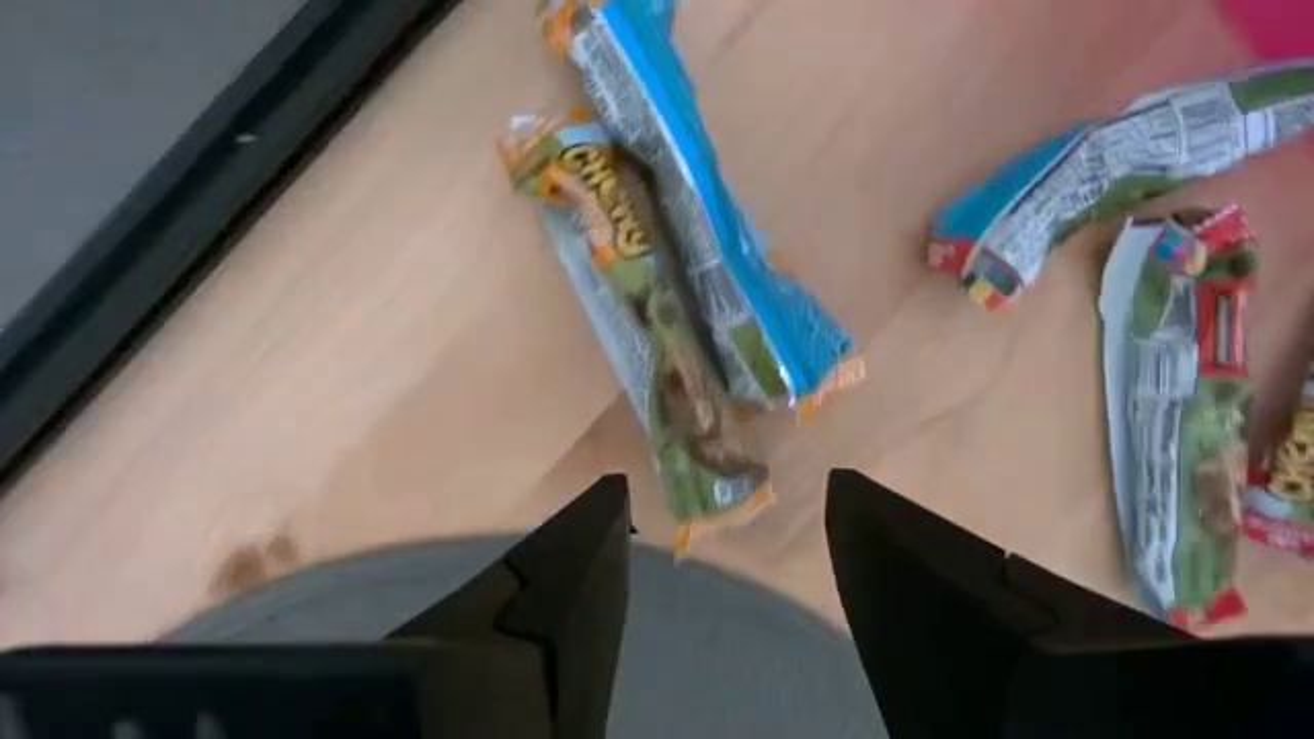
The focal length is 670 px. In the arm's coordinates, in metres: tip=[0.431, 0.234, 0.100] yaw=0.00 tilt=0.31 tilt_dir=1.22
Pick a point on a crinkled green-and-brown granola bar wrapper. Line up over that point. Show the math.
Crinkled green-and-brown granola bar wrapper: pixel (641, 319)
Where the gripper would land: (664, 423)
Gap right in the image ~ -0.007 m
Gap up in the image ~ 0.031 m
Image right, in the arm's axes = (cos(yaw), sin(yaw)) = (cos(0.00), sin(0.00)) = (1.000, 0.000)
Image up, in the arm's axes = (-sin(yaw), cos(yaw)) = (0.000, 1.000)
Move = gap right * image right + gap up * image up = -0.007 * (1.000, 0.000) + 0.031 * (0.000, 1.000) = (-0.007, 0.031) m
Goal = tip + move = (0.431, 0.234) + (-0.007, 0.031) = (0.424, 0.265) m
Distance to move = sqrt((-0.007)**2 + 0.031**2) = 0.032 m
Lined up before moving (within 0.02 m)? 0.032 >= 0.02, so no
